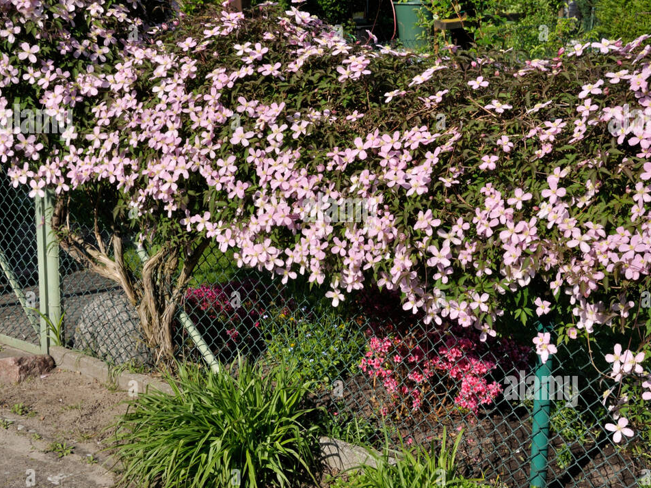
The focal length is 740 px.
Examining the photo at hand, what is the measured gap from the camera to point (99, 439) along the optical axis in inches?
154

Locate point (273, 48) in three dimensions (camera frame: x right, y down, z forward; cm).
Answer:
(-24, -92, 349)

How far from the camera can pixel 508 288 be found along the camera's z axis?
287cm

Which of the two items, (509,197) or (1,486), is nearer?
(509,197)

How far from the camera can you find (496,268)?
9.29 ft

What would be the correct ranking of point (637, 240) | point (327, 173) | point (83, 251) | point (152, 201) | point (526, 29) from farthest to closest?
point (526, 29) → point (83, 251) → point (152, 201) → point (327, 173) → point (637, 240)

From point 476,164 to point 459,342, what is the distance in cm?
100

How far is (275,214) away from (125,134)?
1.05 metres

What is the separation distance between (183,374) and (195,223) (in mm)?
764

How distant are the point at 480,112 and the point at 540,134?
0.30m

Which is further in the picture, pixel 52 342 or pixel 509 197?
pixel 52 342

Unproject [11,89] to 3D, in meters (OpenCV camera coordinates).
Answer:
(-1.74, -0.86, 4.13)

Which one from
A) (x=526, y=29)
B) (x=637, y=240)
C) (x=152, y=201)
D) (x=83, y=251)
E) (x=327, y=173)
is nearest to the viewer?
(x=637, y=240)

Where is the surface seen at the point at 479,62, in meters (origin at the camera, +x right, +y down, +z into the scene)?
(0.67, -0.79, 3.19)

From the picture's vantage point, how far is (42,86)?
395 cm

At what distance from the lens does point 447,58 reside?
333 cm

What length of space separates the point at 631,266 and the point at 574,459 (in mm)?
1167

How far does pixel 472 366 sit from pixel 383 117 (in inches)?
48.3

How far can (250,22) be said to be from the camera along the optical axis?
360cm

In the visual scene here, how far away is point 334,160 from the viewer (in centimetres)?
308

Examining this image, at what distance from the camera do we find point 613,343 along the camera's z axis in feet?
13.7

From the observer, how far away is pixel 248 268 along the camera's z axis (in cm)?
384

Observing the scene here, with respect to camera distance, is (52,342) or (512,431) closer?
(512,431)
